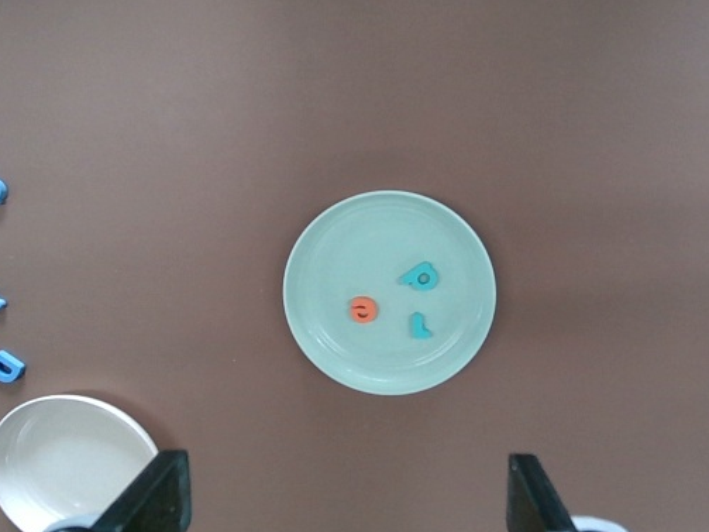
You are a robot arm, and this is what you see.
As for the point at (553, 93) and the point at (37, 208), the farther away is the point at (37, 208).
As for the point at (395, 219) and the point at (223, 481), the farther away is the point at (223, 481).
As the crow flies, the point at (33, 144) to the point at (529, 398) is 54.9 cm.
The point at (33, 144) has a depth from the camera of 54.4 cm.
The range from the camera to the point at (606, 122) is 47.4 cm.
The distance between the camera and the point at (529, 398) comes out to 54.5 cm.
